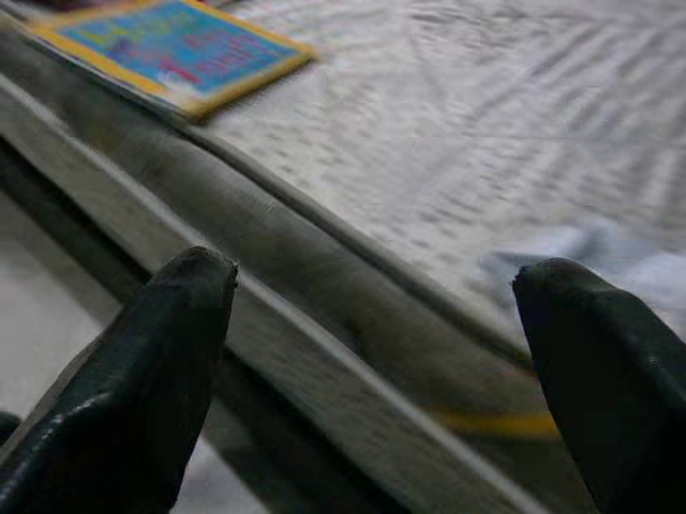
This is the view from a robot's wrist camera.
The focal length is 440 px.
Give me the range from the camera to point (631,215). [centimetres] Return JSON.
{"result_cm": 30.0}
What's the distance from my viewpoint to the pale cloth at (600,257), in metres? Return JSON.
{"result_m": 0.227}
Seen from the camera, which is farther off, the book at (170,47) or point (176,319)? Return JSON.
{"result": "book at (170,47)"}
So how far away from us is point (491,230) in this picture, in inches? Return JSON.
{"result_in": 10.8}
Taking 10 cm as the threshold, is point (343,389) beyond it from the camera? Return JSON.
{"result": true}
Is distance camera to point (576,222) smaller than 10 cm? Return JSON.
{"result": false}
